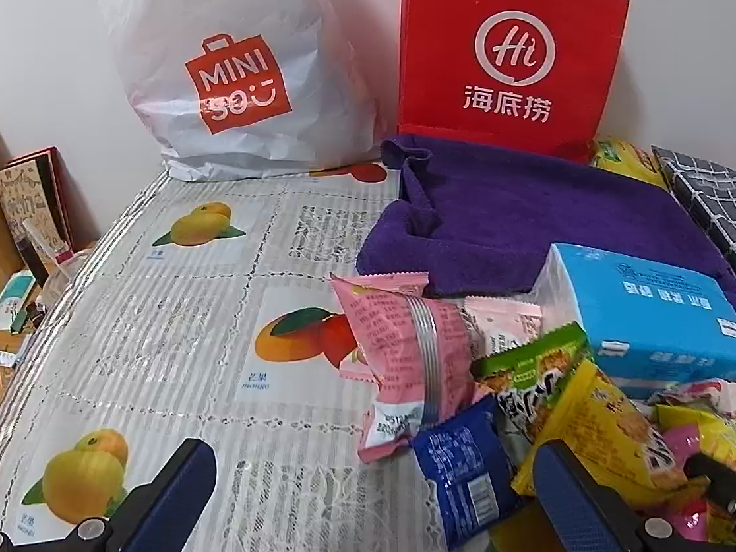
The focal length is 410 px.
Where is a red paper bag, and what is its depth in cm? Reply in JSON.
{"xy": [508, 31], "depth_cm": 30.5}
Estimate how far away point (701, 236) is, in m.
0.323
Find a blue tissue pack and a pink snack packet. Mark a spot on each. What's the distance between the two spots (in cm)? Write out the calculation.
Blue tissue pack: at (659, 326), depth ≈ 19.5 cm
Pink snack packet: at (413, 340), depth ≈ 17.9 cm
Offset in the image plane ≈ 14.9 cm
Depth offset = 19.5 - 17.9 = 1.6 cm
Straight-line distance = √(offset in the image plane² + depth offset²) = √(14.9² + 1.6²) = 15.0 cm
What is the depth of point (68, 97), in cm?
42.3
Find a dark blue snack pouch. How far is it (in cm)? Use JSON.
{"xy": [461, 454], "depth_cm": 17.6}
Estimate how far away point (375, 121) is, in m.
0.409
